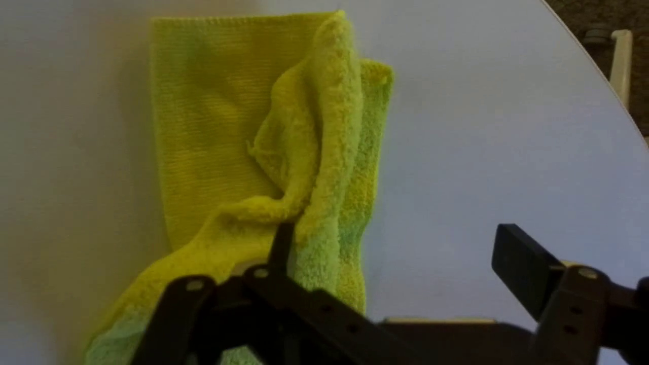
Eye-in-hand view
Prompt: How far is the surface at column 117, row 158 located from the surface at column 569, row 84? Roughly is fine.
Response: 260 millimetres

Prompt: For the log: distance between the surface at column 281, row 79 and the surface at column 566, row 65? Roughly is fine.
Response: 174 millimetres

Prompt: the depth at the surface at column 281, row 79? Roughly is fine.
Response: 177 millimetres

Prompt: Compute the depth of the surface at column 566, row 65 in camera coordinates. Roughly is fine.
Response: 224 millimetres

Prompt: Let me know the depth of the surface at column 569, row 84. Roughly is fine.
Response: 229 millimetres

